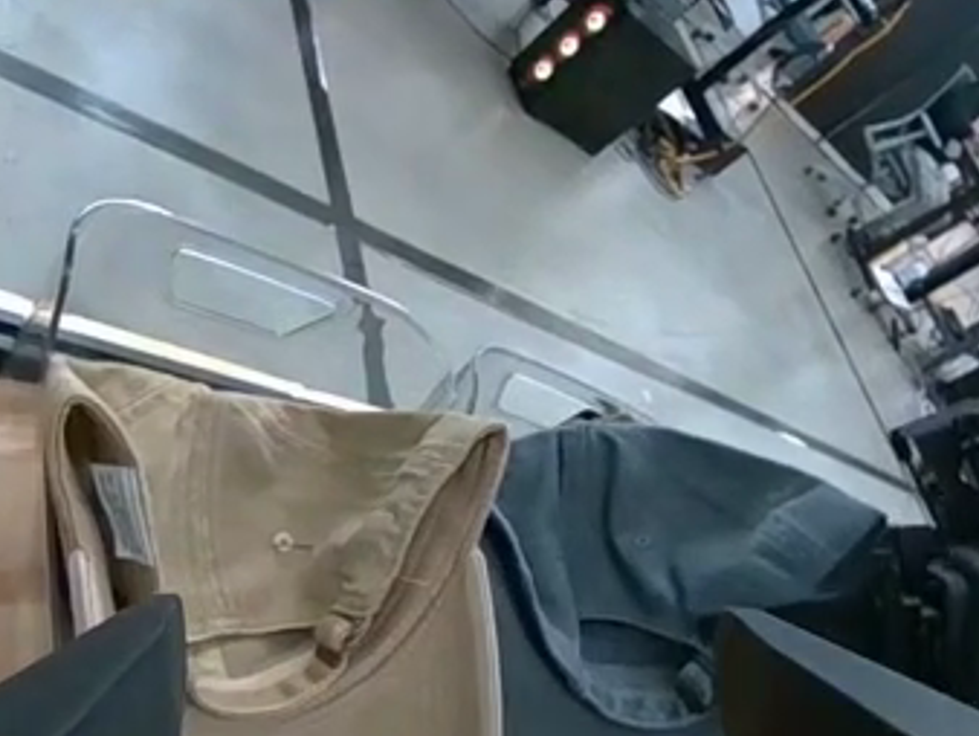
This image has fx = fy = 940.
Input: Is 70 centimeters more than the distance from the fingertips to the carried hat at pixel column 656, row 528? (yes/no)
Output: yes
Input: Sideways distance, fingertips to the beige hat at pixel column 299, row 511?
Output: Measured sideways from the fingers, the position of the beige hat at pixel column 299, row 511 is 5.6 centimeters to the left.
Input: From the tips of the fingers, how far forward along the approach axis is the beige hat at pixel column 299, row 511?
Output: Looking down the gripper's axis, the fingertips are behind the beige hat at pixel column 299, row 511 by 28.8 centimeters.
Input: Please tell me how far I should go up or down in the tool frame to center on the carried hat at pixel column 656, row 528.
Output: The up/down offset of the carried hat at pixel column 656, row 528 from the tool axis, in the tool frame, is 12.0 centimeters down.
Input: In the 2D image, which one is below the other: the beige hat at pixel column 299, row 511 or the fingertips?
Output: In the 2D image, the fingertips are below the beige hat at pixel column 299, row 511.
